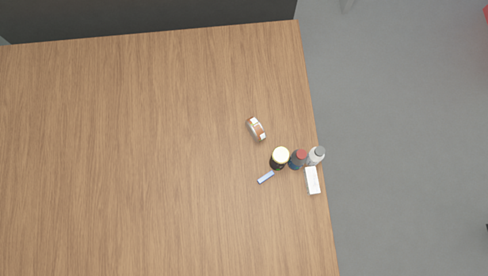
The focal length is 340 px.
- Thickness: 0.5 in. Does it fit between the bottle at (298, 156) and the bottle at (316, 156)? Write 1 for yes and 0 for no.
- 0
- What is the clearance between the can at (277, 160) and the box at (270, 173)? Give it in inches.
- around 0.3 in
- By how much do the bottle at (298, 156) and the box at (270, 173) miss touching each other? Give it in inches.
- around 2.2 in
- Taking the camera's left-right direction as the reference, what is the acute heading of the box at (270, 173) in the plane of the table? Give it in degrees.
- around 34 deg
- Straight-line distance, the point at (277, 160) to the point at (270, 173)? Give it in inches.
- around 4.3 in
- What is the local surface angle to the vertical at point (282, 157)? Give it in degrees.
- around 89 deg
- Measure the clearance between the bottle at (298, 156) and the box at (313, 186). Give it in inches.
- around 0.4 in
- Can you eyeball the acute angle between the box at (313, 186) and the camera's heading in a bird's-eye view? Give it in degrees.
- around 7 deg
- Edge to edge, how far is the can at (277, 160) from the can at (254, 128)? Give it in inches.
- around 2.2 in
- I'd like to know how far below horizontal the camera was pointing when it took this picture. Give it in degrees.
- around 75 deg
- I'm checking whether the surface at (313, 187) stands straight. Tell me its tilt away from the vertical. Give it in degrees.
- around 90 deg
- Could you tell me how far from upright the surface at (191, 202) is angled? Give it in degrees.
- around 90 deg
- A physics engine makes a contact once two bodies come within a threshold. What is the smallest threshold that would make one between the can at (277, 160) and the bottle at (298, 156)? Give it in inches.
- around 0.3 in
